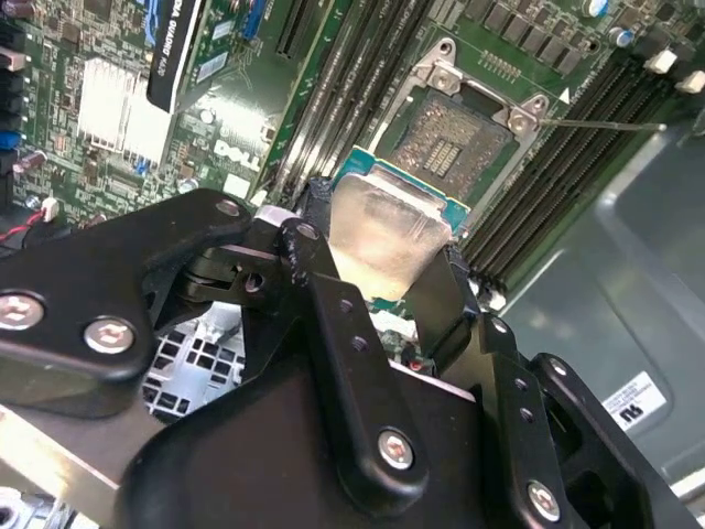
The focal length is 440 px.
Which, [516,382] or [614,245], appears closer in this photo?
[516,382]

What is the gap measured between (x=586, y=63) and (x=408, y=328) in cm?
16.1

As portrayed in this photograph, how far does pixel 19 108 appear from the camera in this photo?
228 millimetres

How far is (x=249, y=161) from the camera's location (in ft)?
0.80

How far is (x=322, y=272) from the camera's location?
0.326 ft

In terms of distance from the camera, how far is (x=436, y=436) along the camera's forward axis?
7.7 cm

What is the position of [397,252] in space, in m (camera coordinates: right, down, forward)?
(0.016, -0.003, 0.150)

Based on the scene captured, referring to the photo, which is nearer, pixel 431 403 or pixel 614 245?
pixel 431 403

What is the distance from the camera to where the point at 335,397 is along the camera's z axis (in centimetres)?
6.8

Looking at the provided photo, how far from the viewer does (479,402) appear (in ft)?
0.30

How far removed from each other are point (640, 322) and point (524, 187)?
0.293ft

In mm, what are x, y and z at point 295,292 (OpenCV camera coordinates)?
(-12, 6, 93)

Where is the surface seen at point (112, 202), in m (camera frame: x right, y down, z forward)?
(-0.142, -0.036, 0.260)

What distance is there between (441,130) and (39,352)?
0.680 ft

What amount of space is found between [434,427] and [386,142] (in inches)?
7.04

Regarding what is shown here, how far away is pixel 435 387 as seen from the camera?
9.0cm

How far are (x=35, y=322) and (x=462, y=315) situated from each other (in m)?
0.10

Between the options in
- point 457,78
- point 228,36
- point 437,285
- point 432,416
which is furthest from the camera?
point 457,78

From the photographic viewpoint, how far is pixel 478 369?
10.1 cm

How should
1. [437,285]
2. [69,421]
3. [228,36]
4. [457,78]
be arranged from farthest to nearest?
[457,78] → [228,36] → [437,285] → [69,421]

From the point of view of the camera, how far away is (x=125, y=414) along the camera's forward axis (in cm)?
6.2

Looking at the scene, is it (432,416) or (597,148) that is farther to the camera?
(597,148)

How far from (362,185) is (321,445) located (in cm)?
8.9
